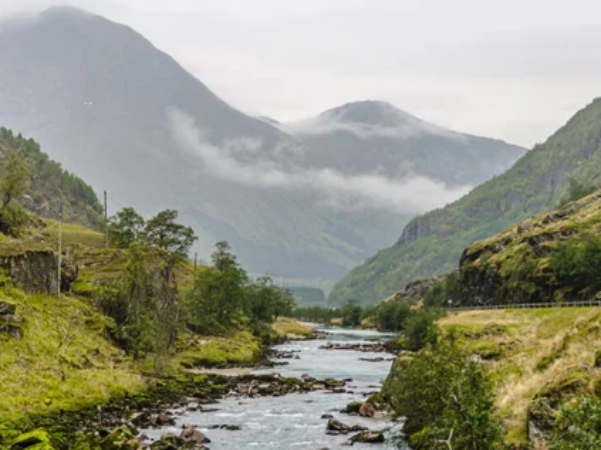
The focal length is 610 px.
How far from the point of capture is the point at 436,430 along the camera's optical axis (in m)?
29.3

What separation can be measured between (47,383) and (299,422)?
88.2ft

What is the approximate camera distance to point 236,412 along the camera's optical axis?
71.4 meters

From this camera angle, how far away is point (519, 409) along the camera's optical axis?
38.0 metres

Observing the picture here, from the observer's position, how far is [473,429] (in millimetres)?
28363

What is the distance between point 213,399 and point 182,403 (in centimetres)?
609

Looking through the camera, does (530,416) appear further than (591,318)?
No

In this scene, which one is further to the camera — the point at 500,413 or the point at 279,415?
the point at 279,415

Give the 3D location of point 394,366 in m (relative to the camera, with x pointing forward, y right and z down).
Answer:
(63.55, 9.84, 14.88)

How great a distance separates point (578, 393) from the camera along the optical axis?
1290 inches

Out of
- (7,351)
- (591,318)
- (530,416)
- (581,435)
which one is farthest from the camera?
(7,351)

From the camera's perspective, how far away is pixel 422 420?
51.2 m

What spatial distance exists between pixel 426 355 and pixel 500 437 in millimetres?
15354

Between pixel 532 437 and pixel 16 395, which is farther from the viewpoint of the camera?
pixel 16 395

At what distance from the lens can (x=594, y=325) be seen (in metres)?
41.3

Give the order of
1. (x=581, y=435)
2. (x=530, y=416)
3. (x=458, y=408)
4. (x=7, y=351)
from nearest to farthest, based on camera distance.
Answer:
(x=581, y=435) < (x=458, y=408) < (x=530, y=416) < (x=7, y=351)

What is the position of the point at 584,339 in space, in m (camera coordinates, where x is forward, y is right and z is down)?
(40.94, 19.38, 7.85)

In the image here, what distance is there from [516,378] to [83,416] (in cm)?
4076

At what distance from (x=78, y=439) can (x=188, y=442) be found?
10.3 metres

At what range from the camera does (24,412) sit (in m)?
56.0

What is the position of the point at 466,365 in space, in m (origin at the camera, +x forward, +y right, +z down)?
(31.45, 8.66, 7.32)

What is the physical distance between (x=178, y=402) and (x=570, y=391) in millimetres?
52764

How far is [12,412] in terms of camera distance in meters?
54.4
